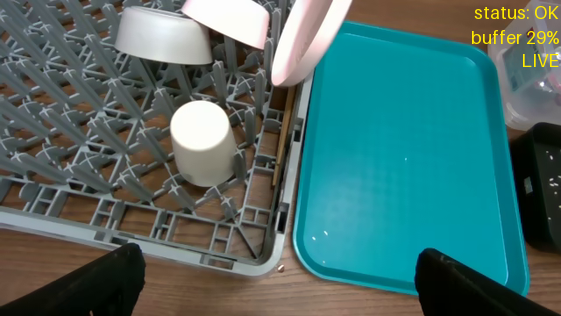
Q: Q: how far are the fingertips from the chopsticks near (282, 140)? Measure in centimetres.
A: 28.6 centimeters
